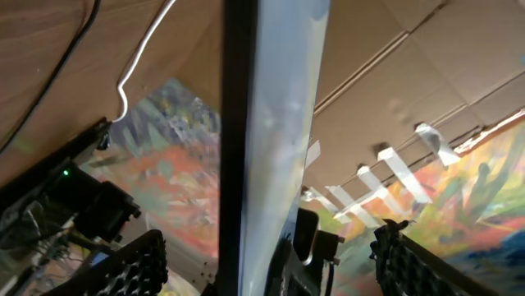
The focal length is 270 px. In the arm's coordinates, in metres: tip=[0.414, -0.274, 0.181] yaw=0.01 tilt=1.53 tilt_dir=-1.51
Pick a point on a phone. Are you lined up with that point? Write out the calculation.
Phone: pixel (283, 123)
Going straight down, the gripper lands at: (260, 243)
Gap right in the picture: about 0.038 m
Gap up in the picture: about 0.000 m
Picture right, in the arm's axes = (cos(yaw), sin(yaw)) = (cos(0.01), sin(0.01)) = (1.000, 0.010)
Picture up, in the arm's axes = (-sin(yaw), cos(yaw)) = (-0.010, 1.000)
Move = gap right * picture right + gap up * picture up = 0.038 * (1.000, 0.010) + 0.000 * (-0.010, 1.000) = (0.038, 0.000) m
New position = tip + move = (0.414, -0.274) + (0.038, 0.000) = (0.452, -0.274) m
Length of the move = sqrt(0.038^2 + 0.000^2) = 0.038 m
Lined up (within 0.02 m)? 0.038 >= 0.02, so no
